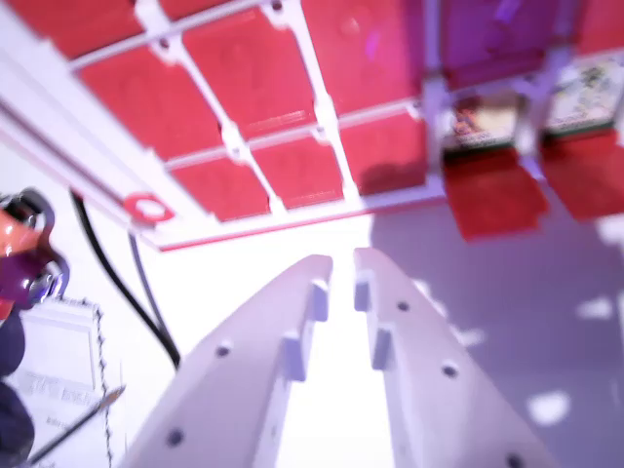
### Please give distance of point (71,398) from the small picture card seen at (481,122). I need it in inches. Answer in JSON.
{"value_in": 10.8}

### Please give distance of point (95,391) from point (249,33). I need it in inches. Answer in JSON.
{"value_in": 9.0}

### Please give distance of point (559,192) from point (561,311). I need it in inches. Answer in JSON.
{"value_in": 2.7}

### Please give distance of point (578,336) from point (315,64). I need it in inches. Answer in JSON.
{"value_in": 6.2}

